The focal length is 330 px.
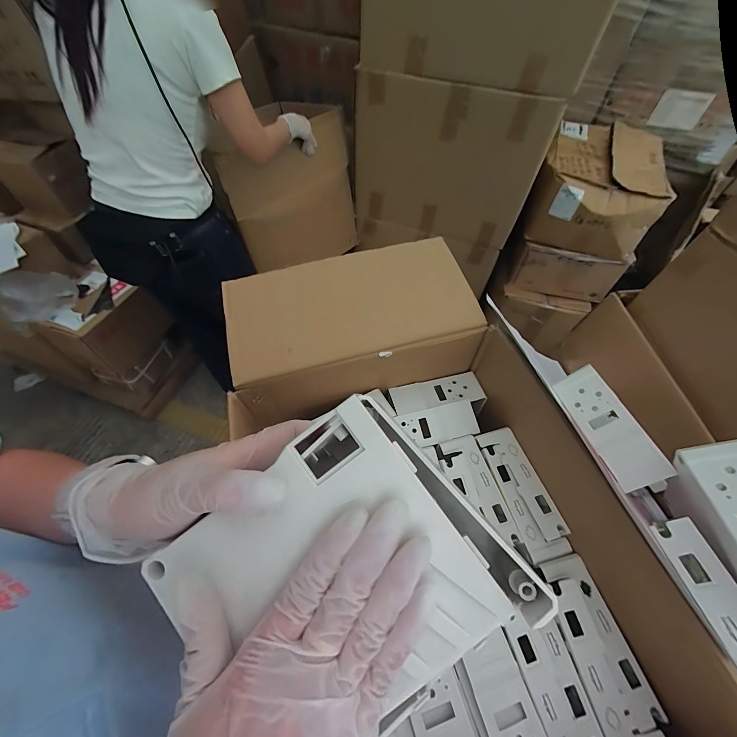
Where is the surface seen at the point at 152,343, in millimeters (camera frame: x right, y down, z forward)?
(-756, -87, 1151)

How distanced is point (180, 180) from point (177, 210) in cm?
6.0

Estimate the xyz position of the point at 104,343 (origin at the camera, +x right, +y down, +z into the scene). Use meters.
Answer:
(-0.824, -0.079, 1.025)

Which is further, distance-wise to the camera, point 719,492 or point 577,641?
point 577,641

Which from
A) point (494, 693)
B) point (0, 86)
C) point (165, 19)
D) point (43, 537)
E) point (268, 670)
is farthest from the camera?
point (0, 86)

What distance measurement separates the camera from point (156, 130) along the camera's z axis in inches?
25.11

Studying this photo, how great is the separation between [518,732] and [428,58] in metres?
1.268

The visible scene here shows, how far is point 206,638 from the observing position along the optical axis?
0.153 meters

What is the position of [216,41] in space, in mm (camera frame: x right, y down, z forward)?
(-290, -625, 628)

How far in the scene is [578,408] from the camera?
40.9cm

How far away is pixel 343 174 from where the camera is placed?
118.6cm

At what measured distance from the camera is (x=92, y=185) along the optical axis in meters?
0.721

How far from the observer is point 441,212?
1158 millimetres

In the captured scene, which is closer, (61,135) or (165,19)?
(165,19)

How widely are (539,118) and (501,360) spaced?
0.801m

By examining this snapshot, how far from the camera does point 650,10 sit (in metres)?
0.939

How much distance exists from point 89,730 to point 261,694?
0.108 metres

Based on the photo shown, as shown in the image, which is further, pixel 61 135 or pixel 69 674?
pixel 61 135

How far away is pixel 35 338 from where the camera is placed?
103.0 cm

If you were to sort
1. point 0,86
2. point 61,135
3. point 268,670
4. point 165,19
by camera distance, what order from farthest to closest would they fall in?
point 61,135 > point 0,86 > point 165,19 > point 268,670

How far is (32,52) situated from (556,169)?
4.696 feet

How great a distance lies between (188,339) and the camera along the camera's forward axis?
4.414 feet

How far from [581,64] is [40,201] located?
1587 millimetres
